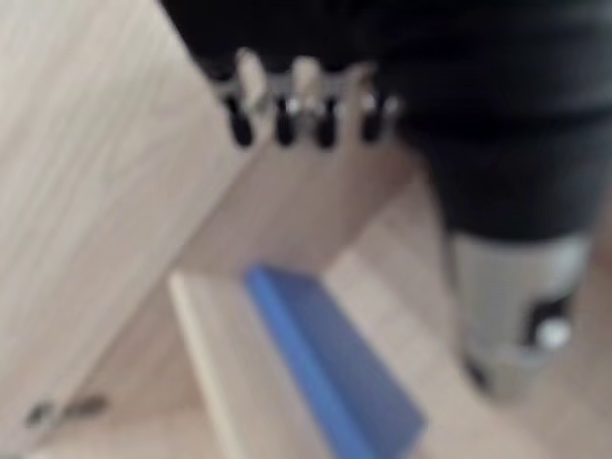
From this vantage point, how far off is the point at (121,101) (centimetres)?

25.9

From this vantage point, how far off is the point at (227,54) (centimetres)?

8.1

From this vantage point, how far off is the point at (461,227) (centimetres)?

7.5

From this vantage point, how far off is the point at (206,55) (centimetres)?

8.2

